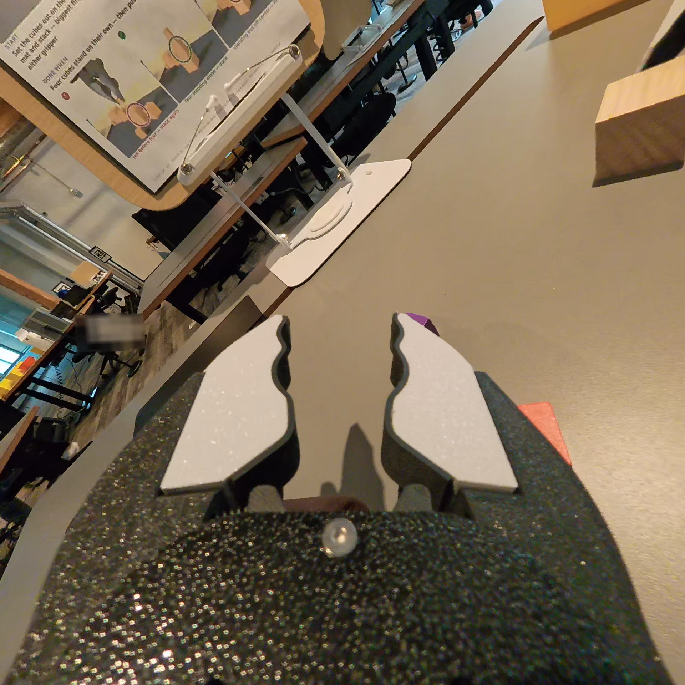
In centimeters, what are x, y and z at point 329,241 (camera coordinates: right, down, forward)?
(-1.7, -13.2, 37.6)

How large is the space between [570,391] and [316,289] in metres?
0.256

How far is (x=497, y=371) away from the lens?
16.2 centimetres

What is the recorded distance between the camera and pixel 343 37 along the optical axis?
4.803 ft

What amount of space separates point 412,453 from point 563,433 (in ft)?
0.344

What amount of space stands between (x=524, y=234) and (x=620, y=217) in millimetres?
49

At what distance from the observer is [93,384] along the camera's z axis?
438.7 centimetres

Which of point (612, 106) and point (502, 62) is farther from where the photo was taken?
point (502, 62)

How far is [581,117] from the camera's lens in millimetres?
234

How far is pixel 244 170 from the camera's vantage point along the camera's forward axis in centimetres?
338.2

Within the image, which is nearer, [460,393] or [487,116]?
[460,393]

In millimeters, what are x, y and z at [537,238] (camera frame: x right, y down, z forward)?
(132, -71, 195)

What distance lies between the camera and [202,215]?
8.175 feet

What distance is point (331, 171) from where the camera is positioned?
2574mm

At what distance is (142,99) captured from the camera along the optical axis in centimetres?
32.1

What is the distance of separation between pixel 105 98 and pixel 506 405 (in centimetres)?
47.3

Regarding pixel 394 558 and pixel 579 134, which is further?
pixel 579 134

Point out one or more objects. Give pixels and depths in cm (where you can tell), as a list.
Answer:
- purple cube (424,323)
- orange cube (544,430)
- biggest cube (645,122): 15.9 cm
- instruction board (148,74): 31.7 cm
